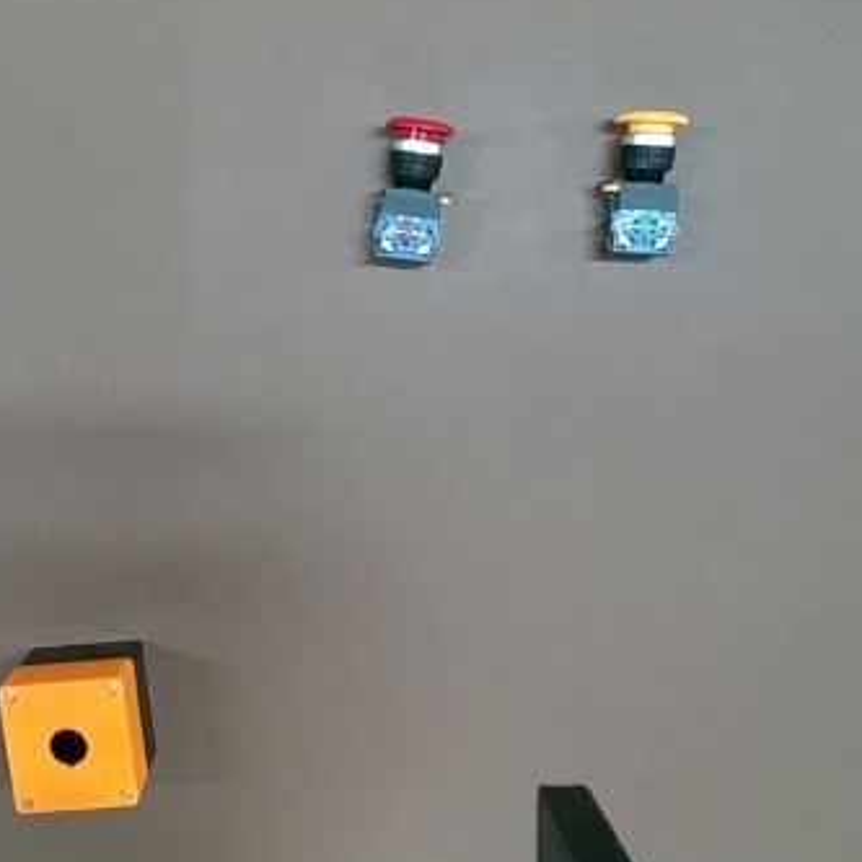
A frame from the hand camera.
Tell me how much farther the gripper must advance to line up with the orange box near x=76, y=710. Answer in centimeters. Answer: That'd be 38.9 cm.
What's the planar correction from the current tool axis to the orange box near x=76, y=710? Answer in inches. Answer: Shift 4.6 in to the left and 5.4 in down.
